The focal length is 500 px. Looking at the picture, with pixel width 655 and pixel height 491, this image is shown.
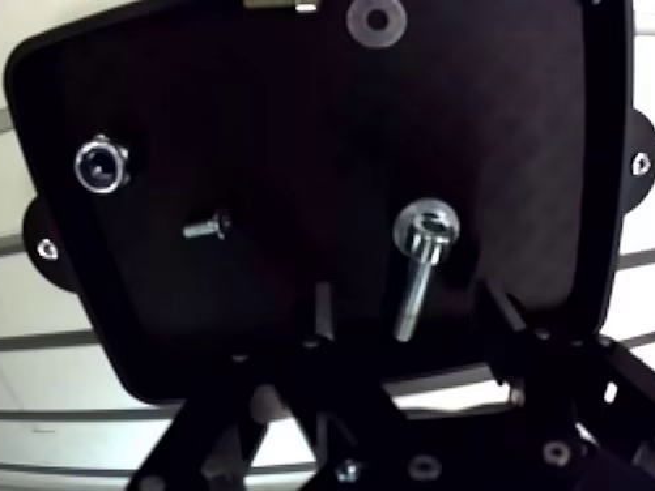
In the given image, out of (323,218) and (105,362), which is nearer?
(323,218)

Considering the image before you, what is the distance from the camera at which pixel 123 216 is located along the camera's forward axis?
0.540 feet

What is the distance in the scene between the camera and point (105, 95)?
14.3 centimetres

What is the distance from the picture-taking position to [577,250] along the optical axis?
0.179 m

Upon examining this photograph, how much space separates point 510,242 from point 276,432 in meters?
0.140

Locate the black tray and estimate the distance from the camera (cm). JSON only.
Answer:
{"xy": [527, 116], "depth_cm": 15.4}

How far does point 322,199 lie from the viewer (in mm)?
166

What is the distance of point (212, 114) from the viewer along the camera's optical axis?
150 millimetres

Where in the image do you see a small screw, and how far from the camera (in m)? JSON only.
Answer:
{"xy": [207, 226], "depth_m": 0.164}

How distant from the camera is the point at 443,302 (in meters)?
0.187

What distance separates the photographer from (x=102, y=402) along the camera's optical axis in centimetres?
22.0

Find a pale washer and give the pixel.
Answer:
(378,18)

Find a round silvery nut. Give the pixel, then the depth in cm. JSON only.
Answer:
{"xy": [101, 163], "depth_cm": 15.1}

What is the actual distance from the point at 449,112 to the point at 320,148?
0.140ft

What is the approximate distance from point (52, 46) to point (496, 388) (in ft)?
0.751

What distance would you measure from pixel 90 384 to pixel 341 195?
0.152 meters

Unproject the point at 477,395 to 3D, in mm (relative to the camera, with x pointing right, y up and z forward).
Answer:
(71, -71, 223)

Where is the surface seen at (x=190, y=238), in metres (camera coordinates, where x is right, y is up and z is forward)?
(-0.048, 0.003, 0.171)

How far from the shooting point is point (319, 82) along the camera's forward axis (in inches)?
5.83

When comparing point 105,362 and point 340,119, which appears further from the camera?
point 105,362

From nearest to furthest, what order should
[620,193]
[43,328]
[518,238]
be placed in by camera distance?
1. [620,193]
2. [518,238]
3. [43,328]
